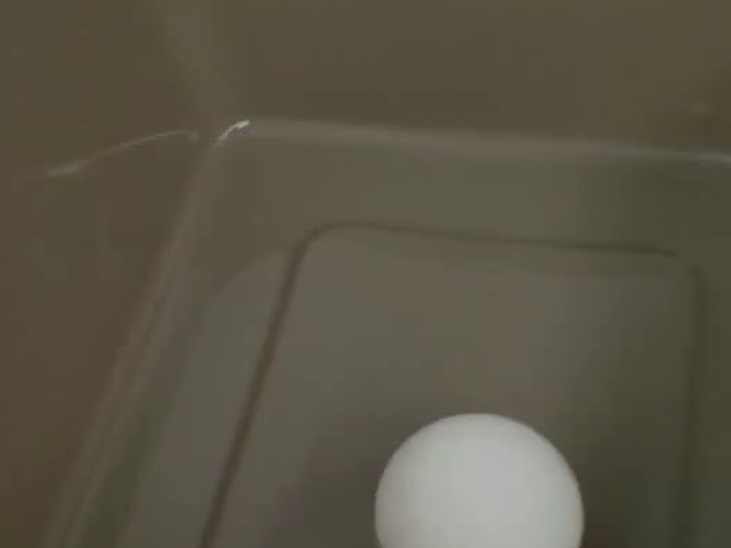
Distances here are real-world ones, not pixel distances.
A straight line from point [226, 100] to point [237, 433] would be 10.4 cm long.
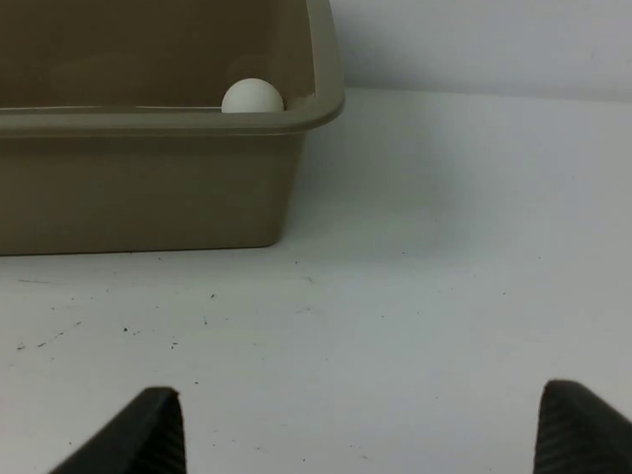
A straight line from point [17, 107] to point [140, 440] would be 49.5 cm long.
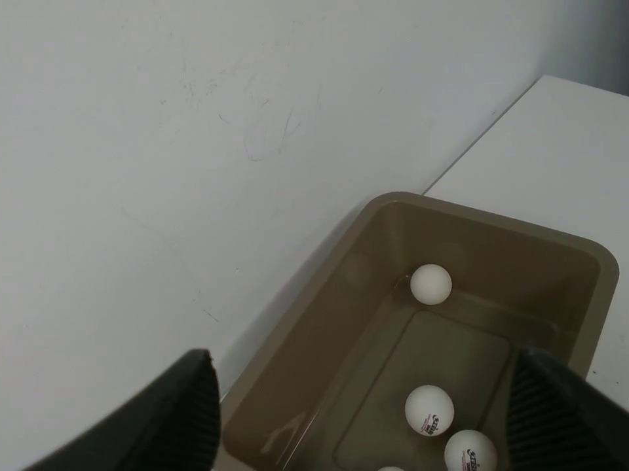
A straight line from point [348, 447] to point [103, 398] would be 20.1 cm long.
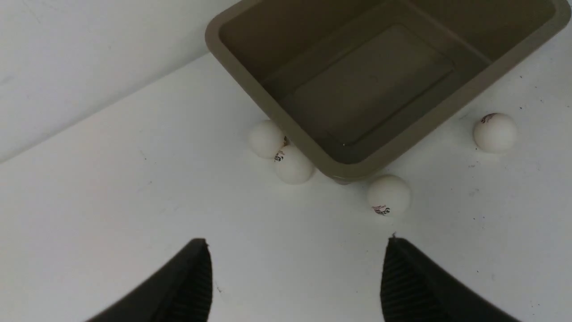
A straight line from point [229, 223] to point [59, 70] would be 23.3 cm long.
